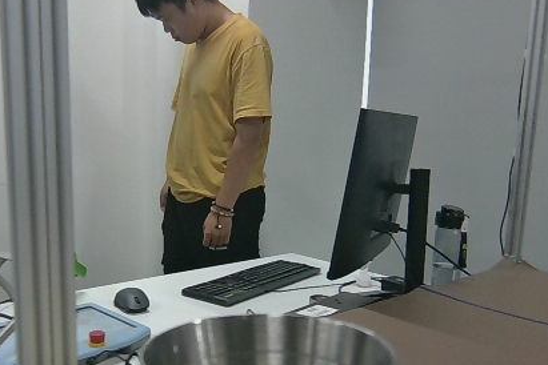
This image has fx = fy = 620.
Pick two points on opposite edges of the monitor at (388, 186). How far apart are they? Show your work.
Real size ≈ 31.0 cm
Opposite edges: (378, 255), (400, 114)
Size in pixels = √((400 - 378)² + (255 - 114)²) = 143 px
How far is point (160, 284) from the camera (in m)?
1.588
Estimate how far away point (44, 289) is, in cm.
66.2
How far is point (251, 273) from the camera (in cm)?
165.0
